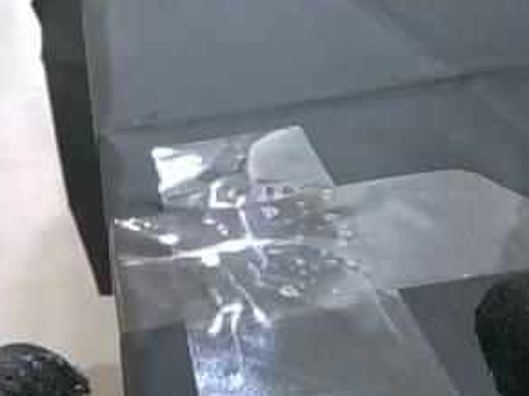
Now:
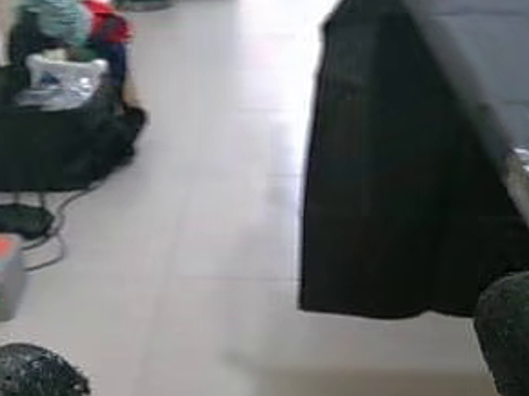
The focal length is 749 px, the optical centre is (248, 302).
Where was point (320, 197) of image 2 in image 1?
[83, 197]
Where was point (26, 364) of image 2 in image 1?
on the gripper
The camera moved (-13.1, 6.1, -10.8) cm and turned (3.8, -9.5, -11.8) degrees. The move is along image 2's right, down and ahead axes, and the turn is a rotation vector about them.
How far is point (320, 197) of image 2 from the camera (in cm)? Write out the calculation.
Same point in image 1: (83, 197)
Lens distortion: small
Without the rotation = (83, 197) rotated by (-3.8, 9.5, 11.8) degrees = (229, 231)
Shift in x = 229 - 320 = -91 px
Pixels from centre = 229 - 248 = -19 px
Depth = (focal length * move right - pixels from centre * move ahead) / shift = (749 * (-13.1) - (-19) * (-10.8)) / (-91) = (-9811.9 - 205.2) / (-91) = -10017.1 / (-91) = 110.1 cm
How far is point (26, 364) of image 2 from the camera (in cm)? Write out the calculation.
Same point in image 1: it moves with the camera, so can't triangulate
Estimated depth ~ 9.0 cm
